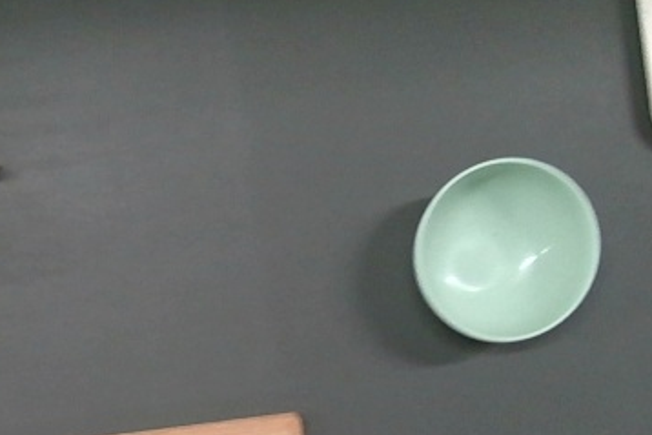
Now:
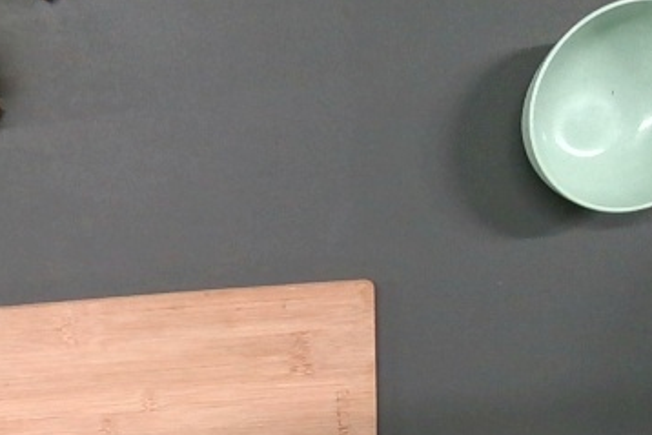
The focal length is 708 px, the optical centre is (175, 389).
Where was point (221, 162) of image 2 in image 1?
[149, 315]
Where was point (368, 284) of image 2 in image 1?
[295, 417]
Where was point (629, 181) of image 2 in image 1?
[519, 311]
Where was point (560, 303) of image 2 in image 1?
[475, 423]
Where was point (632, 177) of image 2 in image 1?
[522, 308]
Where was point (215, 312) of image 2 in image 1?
out of view
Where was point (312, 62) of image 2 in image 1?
[224, 224]
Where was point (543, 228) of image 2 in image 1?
[450, 356]
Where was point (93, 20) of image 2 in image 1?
[28, 199]
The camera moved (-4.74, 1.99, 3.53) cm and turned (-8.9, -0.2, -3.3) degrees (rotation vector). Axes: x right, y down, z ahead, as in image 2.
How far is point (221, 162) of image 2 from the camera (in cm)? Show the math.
In image 1: (149, 315)
Lens distortion: small
With the camera's turn undone = (149, 315) rotated by (8.9, 0.2, 3.3) degrees = (158, 200)
Disparity in x = 158 - 221 = -63 px
Pixels from centre = 158 - 175 = -17 px
Depth = (focal length × move right - pixels from centre × move ahead) / disparity = (708 × (-4.74) - (-17) × 3.53) / (-63) = (-3355.92 - (-60.01)) / (-63) = -3295.91 / (-63) = 52.3 cm
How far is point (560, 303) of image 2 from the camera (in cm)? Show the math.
In image 1: (475, 423)
Lens distortion: small
With the camera's turn undone = (475, 423) rotated by (8.9, 0.2, 3.3) degrees = (479, 330)
Disparity in x = 479 - 560 = -81 px
Pixels from centre = 479 - 175 = 304 px
Depth = (focal length × move right - pixels from centre × move ahead) / disparity = (708 × (-4.74) - 304 × 3.53) / (-81) = (-3355.92 - 1073.12) / (-81) = -4429.04 / (-81) = 54.7 cm
